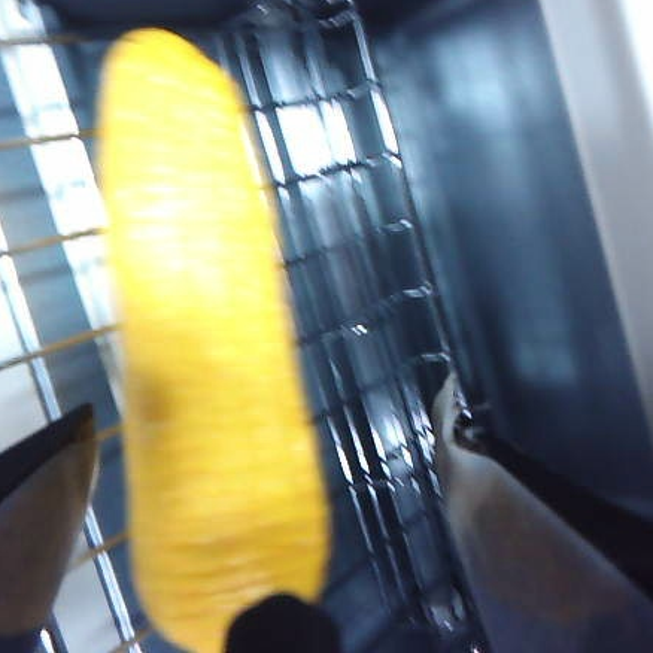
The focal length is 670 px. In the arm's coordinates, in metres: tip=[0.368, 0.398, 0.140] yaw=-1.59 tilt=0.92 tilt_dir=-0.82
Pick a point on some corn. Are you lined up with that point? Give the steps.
Corn: pixel (206, 430)
Spot straight below the gripper: (270, 422)
Error right in the picture ≈ 0.000 m
Error up in the picture ≈ -0.001 m
Picture right, in the arm's axes = (cos(yaw), sin(yaw)) = (cos(-1.59), sin(-1.59)) = (-0.019, -1.000)
Picture up, in the arm's axes = (-sin(yaw), cos(yaw)) = (1.000, -0.019)
Move = error right × picture right + error up × picture up = 0.000 × (-0.019, -1.000) + (-0.001) × (1.000, -0.019) = (-0.001, 0.000) m
New position = tip + move = (0.368, 0.398) + (-0.001, 0.000) = (0.367, 0.398) m
Length of the move = √((-0.001)² + 0.000²) = 0.001 m
Lined up (within 0.02 m)? 0.001 < 0.02, so yes
